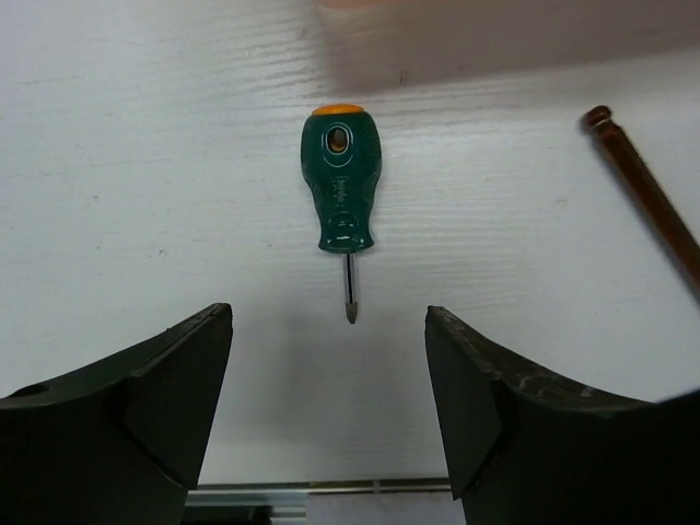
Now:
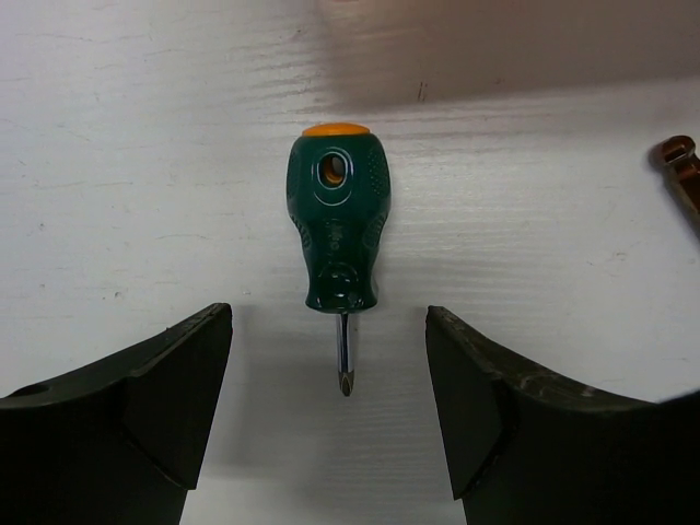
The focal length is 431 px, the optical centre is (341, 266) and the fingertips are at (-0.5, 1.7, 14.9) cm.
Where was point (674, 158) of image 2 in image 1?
[597, 122]
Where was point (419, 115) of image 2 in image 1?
[401, 96]
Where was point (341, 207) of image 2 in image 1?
[344, 168]
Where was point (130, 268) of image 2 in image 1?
[172, 230]
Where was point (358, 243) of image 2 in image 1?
[358, 196]
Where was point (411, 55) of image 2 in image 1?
[393, 49]
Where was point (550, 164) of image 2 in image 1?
[505, 131]
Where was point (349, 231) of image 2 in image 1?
[351, 187]
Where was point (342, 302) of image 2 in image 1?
[347, 243]
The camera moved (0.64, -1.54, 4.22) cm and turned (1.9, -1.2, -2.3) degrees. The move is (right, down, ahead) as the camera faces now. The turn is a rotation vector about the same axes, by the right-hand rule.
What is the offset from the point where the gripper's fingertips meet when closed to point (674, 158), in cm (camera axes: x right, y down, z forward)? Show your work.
Same point in image 1: (597, 122)
Lens distortion: small
Corrected for the turn = (597, 122) rotated by (-1.9, 1.2, 2.3) degrees = (612, 147)
Shift in x = 612 - 674 = -62 px
Pixels from centre = 612 - 341 = 271 px
Depth = (focal length * move right - pixels from centre * move ahead) / shift = (431 * 0.64 - 271 * 4.22) / (-62) = (275.84 - 1143.62) / (-62) = -867.78 / (-62) = 14.0 cm
Right of the camera ~ 11.0 cm
Down from the camera ~ -3.6 cm
Offset = (right, down, depth) - fingertips = (11.0, -3.6, 14.0) - (-0.5, 1.7, 14.9) = (11.5, -5.3, -0.9) cm
Between the fingers? no
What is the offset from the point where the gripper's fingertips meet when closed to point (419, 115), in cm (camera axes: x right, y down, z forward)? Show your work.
Same point in image 1: (401, 96)
Lens distortion: small
Corrected for the turn = (401, 96) rotated by (-1.9, 1.2, 2.3) degrees = (416, 114)
Shift in x = 416 - 419 = -3 px, too small to triangulate
Depth by eye ~ 15.2 cm
Right of the camera = (x - centre x) * depth / focal length = (419 - 341) * 15.2 / 431 = 2.8 cm
Down from the camera = (y - centre y) * depth / focal length = (115 - 266) * 15.2 / 431 = -5.3 cm
Offset = (right, down, depth) - fingertips = (2.8, -5.3, 15.2) - (-0.5, 1.7, 14.9) = (3.3, -7.0, 0.3) cm
Between the fingers? no
